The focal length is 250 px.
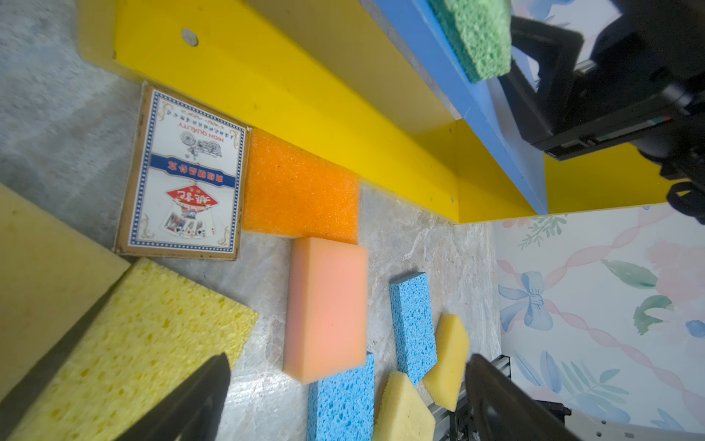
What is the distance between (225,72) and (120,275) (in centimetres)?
13.5

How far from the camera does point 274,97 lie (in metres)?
0.198

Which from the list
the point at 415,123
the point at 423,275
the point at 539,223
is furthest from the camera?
the point at 539,223

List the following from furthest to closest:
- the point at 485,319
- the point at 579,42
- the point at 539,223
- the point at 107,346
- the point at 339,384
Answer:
the point at 539,223, the point at 485,319, the point at 339,384, the point at 579,42, the point at 107,346

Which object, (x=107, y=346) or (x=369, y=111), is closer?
(x=107, y=346)

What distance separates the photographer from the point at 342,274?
214 millimetres

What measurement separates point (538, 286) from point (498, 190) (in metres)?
0.410

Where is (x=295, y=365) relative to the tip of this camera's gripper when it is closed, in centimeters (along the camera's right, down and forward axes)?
(-3.8, 4.6, 9.0)

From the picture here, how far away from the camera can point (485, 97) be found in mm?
160

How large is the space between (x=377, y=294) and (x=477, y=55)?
230 mm

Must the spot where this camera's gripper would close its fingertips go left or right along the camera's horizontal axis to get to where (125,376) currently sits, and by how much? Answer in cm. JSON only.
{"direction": "left", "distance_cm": 10.7}

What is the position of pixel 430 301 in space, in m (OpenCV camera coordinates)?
(0.119, 0.101, 0.352)

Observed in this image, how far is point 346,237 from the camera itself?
0.234 metres

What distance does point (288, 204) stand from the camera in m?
0.191

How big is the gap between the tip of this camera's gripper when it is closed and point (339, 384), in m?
0.150

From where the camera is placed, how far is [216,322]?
0.494 feet

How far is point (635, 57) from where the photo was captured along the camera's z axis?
0.137 m

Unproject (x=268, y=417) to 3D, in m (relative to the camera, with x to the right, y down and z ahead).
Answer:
(-0.059, 0.134, 0.186)

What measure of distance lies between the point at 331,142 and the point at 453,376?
354 millimetres

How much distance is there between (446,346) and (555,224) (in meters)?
0.538

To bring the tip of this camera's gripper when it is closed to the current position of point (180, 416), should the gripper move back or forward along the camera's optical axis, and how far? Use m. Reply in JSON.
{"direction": "back", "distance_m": 0.027}

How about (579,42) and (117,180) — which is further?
(579,42)

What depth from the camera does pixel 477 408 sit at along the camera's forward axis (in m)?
0.085

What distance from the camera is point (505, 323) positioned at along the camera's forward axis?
707mm

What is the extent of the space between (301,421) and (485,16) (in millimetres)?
277

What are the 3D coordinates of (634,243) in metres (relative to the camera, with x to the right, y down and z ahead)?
(0.654, 0.036, 0.560)

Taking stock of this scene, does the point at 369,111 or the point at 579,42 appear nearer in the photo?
the point at 579,42
